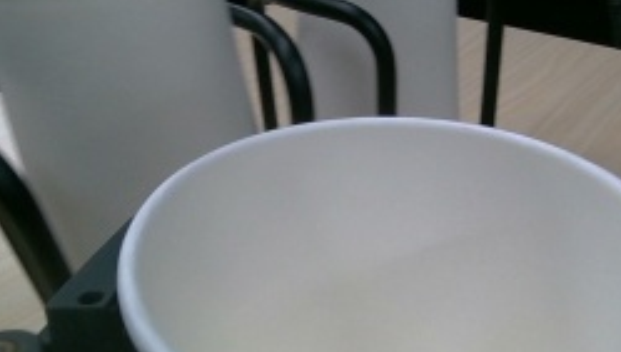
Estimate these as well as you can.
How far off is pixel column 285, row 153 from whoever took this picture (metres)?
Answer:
Maybe 0.090 m.
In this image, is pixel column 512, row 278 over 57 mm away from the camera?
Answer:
Yes
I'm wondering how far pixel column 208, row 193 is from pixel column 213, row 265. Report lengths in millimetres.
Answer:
The distance is about 11 mm.
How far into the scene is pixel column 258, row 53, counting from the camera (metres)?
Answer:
Somewhere near 0.211 m.
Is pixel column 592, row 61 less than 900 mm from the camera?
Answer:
Yes
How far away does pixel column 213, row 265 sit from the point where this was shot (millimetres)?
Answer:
Roughly 84 mm.
